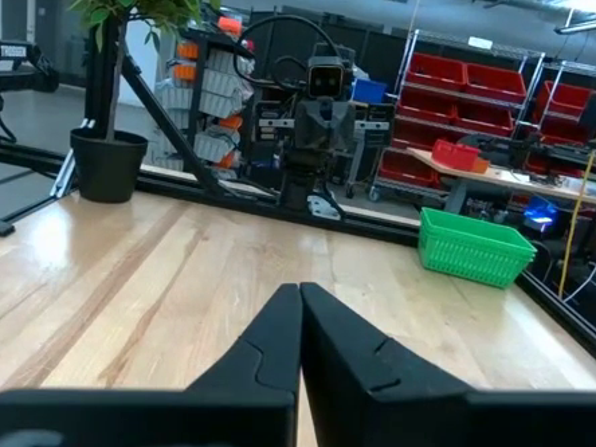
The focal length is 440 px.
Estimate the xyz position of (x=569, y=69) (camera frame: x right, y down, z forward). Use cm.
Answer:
(237.9, -136.0, 408.2)

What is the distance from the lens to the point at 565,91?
3801 millimetres

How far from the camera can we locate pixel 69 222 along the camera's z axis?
1.805 feet

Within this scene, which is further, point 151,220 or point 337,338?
point 151,220

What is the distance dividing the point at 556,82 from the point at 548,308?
150.80 inches

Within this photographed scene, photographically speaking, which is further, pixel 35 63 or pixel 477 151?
pixel 477 151

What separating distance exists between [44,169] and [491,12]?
175.09 inches

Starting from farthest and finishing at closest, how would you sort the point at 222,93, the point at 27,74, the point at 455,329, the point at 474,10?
1. the point at 474,10
2. the point at 222,93
3. the point at 27,74
4. the point at 455,329

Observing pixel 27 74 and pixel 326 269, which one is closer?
pixel 326 269

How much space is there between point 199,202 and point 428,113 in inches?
133.75

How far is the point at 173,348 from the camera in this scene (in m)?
0.364

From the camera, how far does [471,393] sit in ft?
0.124

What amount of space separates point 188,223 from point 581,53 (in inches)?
186.80

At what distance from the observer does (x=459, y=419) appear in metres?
0.039

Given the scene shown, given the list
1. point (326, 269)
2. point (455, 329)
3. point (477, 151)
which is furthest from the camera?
point (477, 151)

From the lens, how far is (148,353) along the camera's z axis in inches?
13.69

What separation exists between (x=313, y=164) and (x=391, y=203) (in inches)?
130.26

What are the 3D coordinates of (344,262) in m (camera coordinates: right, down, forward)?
(0.064, 0.056, 0.632)

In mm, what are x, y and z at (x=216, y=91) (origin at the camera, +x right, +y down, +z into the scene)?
(-523, -842, 2758)

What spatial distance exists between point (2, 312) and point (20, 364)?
0.076 meters

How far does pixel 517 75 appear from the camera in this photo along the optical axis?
147.53 inches

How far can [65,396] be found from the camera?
0.033 meters

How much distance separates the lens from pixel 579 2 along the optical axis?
4.110m
